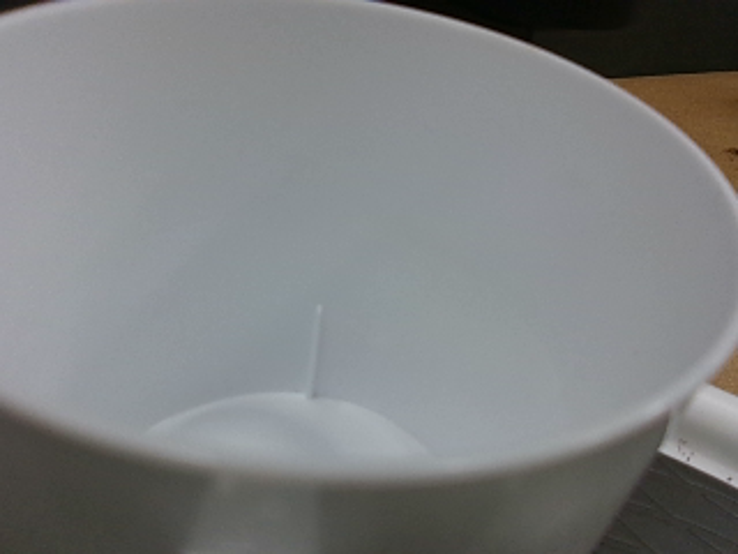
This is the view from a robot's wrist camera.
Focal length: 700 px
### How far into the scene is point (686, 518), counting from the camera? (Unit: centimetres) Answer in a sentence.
Point (686, 518) sits 13.6 centimeters from the camera.

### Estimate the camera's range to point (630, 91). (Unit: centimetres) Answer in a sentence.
Along the camera's viewing axis, point (630, 91) is 90.5 centimeters out.

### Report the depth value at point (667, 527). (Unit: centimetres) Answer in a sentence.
The estimated depth of point (667, 527) from the camera is 13.3 centimeters.

